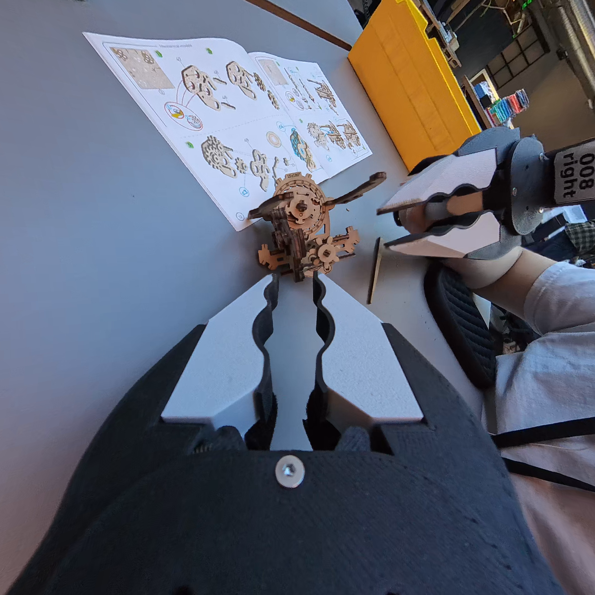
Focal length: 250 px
which one is more distant the grey bench at 80,225 or the thin dark wooden stick at 373,273 Answer: the thin dark wooden stick
Camera-to-open white instruction booklet at 225,106 range (inches)? Round it. Answer: 8 inches
Which is closest to the camera between pixel 337,113 and pixel 476,237? Answer: pixel 476,237
Give the depth of pixel 18,268 relative to the camera. (Unit: inches) Round it. Answer: 4 inches
Estimate the camera's range to pixel 89,335. (Unit: inches) Round it. Answer: 4 inches
Pixel 169,383 — depth (inches)? Round it. Answer: 3 inches
At what distance from the camera does pixel 158,116 appear (inches)? Round it. Answer: 6 inches
